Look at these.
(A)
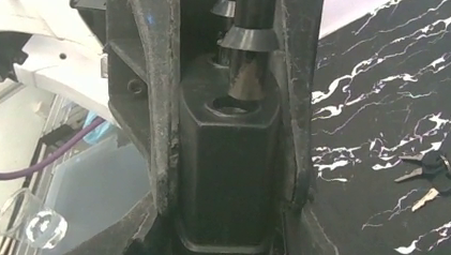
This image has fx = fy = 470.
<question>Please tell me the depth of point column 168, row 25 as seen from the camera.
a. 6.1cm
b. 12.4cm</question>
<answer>b</answer>
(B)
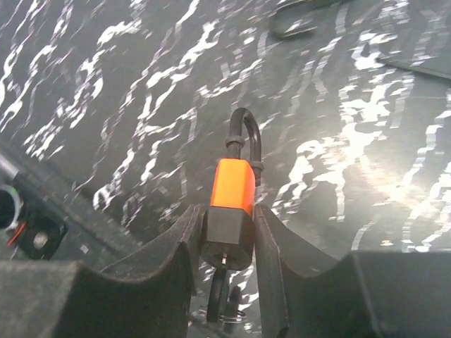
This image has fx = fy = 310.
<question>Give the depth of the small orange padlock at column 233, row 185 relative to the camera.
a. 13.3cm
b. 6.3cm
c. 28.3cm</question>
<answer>a</answer>
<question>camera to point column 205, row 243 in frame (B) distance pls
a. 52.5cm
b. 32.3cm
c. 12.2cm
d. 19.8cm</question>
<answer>c</answer>
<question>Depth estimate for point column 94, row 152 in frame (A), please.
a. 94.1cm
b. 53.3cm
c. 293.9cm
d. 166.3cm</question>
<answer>a</answer>
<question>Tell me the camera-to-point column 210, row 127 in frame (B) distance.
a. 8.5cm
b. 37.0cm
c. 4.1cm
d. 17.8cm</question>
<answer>b</answer>
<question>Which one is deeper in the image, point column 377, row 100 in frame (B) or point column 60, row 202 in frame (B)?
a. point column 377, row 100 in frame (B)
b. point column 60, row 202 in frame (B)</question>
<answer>b</answer>
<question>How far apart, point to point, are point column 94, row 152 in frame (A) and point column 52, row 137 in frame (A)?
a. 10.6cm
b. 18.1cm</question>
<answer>b</answer>
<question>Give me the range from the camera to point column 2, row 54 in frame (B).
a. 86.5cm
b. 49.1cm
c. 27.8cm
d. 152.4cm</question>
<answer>b</answer>
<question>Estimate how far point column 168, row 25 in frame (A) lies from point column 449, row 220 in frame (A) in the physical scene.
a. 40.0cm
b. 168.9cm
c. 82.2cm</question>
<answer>a</answer>
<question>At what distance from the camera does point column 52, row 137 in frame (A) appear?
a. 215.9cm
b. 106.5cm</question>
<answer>b</answer>
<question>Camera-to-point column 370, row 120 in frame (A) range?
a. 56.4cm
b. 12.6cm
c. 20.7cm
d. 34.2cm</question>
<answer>a</answer>
